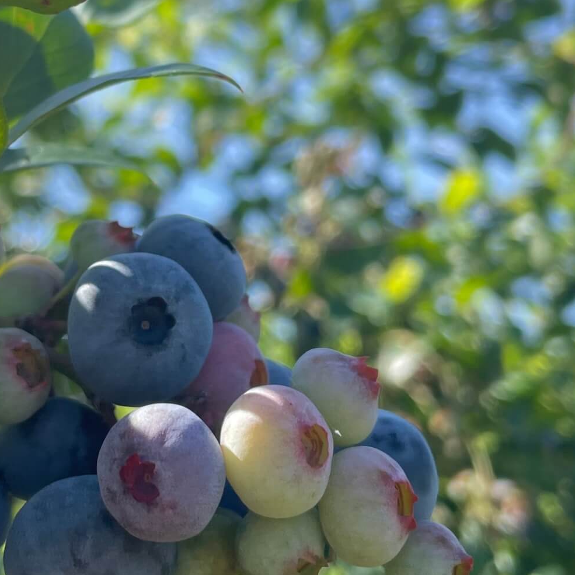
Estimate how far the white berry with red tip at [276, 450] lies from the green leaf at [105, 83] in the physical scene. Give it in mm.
~48 millimetres
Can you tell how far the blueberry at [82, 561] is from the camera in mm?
~113 millimetres
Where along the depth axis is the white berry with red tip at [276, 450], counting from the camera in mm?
~111 millimetres
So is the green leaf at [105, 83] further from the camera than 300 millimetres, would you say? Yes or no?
no
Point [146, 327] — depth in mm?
~122 millimetres
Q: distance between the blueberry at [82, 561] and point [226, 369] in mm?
~28 millimetres
